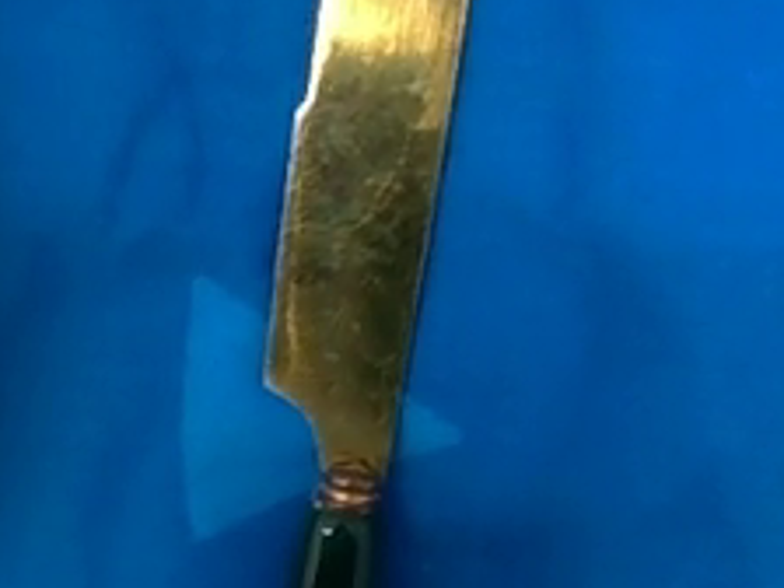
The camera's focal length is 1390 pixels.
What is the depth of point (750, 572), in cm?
16.0
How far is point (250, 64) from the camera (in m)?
0.149
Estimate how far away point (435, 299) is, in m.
0.155
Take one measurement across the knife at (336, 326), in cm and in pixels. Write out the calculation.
Actual size: about 1.6 cm
Opposite edges: (269, 317), (411, 338)
Size in the image = sqrt((411 - 269)^2 + (338 - 317)^2) = 144 px
